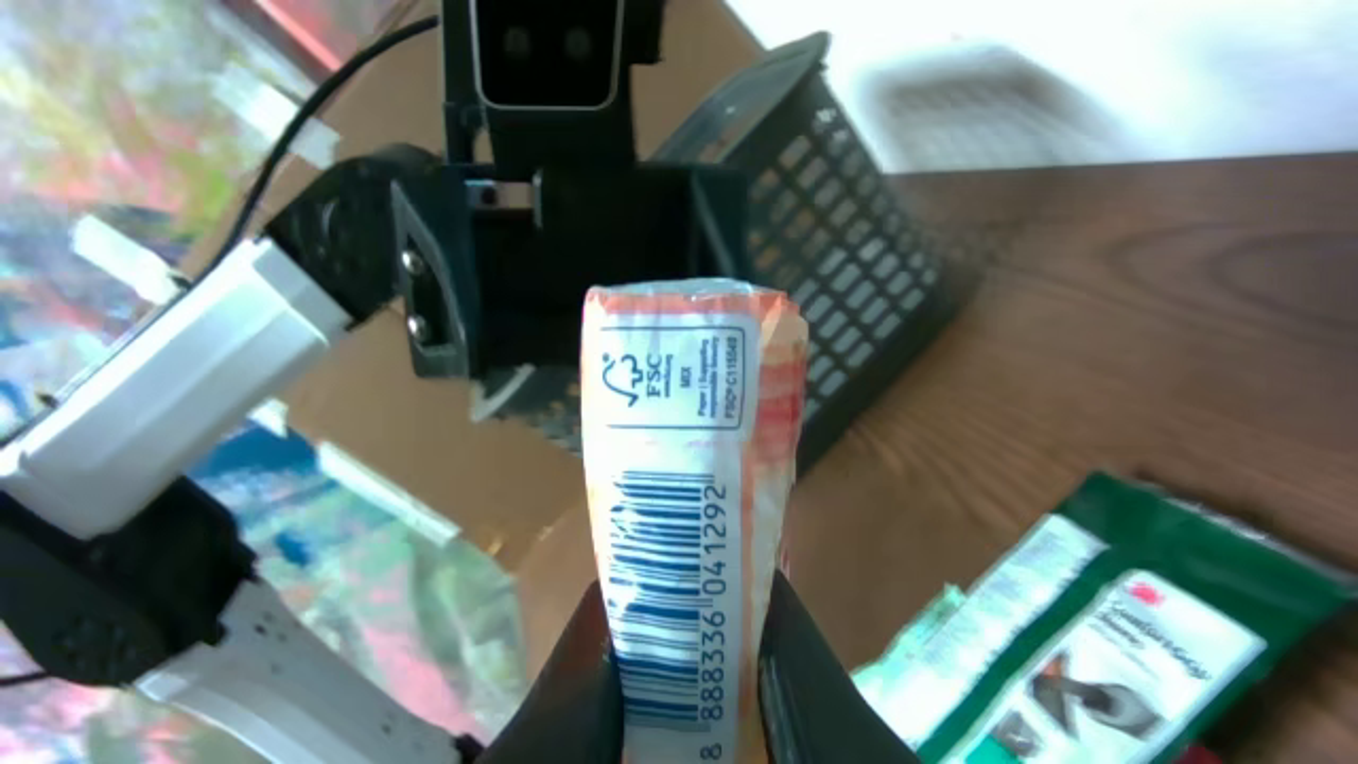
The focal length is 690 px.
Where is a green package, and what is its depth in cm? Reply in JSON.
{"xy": [1148, 603], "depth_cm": 32.7}
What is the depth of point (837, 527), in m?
0.593
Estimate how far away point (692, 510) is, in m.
0.071
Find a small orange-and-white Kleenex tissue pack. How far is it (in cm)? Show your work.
Position in the image: (690, 342)
Edges: (593, 522), (781, 522)
Size in the image = 781 − 593 = 188 px
Actual size ≈ 2.0 cm
Depth = focal length × actual size / size in the image = 690 × 2.0 / 188 = 7.3 cm
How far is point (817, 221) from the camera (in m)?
0.576
